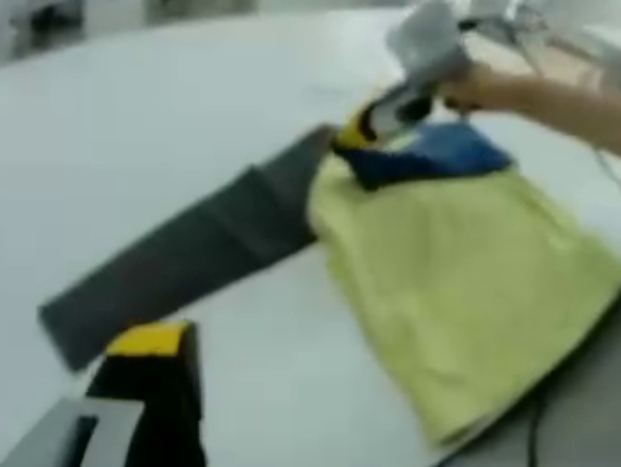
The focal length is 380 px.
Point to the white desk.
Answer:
(50, 161)

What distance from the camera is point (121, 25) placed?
6.250 ft

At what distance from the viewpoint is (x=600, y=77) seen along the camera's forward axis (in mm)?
1762

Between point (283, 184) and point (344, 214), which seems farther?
point (283, 184)

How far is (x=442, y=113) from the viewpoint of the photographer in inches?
24.83

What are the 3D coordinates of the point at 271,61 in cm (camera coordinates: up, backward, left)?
(36.2, -76.6, 10.1)

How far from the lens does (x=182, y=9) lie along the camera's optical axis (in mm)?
3763

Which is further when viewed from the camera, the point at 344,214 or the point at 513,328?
the point at 344,214

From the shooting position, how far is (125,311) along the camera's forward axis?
33.3 centimetres

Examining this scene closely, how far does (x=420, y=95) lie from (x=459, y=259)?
0.177m

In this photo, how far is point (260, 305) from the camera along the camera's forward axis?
0.350 meters

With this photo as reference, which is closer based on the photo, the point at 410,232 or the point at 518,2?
the point at 410,232

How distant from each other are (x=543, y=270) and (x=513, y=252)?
4.1 cm

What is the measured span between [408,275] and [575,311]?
18.4 cm

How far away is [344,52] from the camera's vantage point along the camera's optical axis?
82.8 centimetres

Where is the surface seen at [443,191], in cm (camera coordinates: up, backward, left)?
(5.3, -46.3, -17.1)

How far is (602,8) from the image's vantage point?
3.009m

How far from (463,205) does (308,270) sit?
0.214 m
